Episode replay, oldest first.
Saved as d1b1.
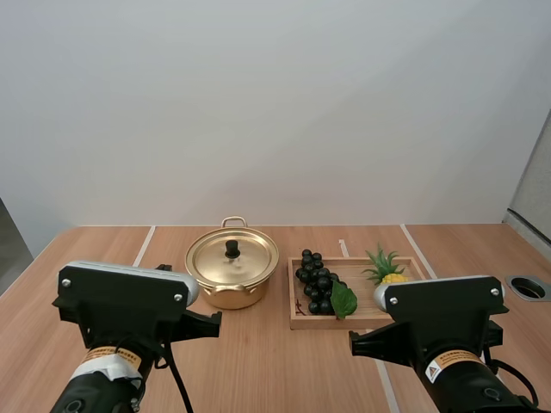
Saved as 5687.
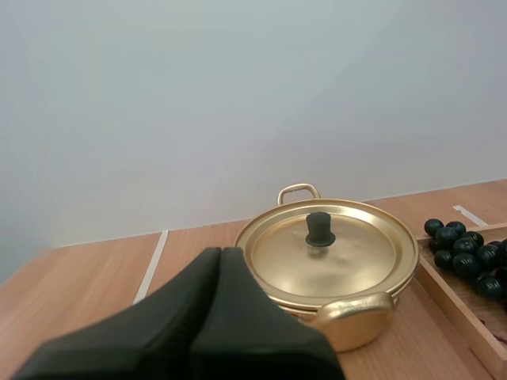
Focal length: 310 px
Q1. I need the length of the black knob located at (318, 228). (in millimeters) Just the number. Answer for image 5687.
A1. 33

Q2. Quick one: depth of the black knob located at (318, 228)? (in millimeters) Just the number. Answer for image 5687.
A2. 282

